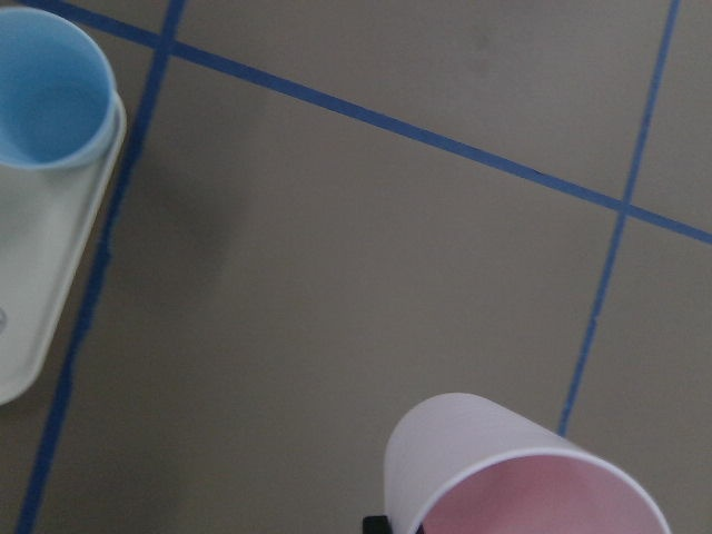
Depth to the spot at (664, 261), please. 48.2 centimetres.
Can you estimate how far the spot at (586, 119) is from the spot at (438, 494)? 39.9 centimetres.
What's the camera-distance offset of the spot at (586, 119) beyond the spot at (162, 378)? 8.9 centimetres.
